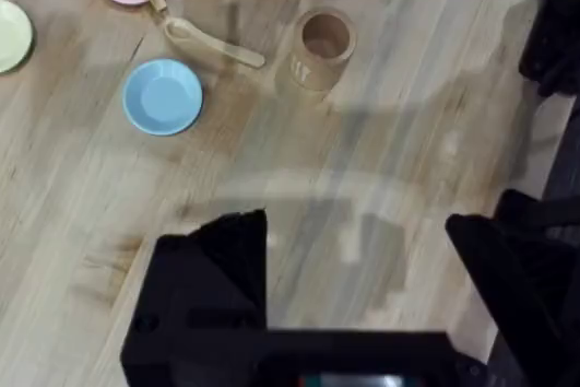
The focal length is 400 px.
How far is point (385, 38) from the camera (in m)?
0.427
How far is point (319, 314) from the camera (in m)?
0.391
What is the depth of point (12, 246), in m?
0.387
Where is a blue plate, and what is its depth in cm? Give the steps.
Location: (163, 92)
Edges: (123, 97), (201, 97)
Apparent size = 201 - 123 = 78 px
Actual size ≈ 7.7 cm
Distance from the camera = focal length · actual size / apparent size = 400 · 7.7 / 78 = 39.5 cm
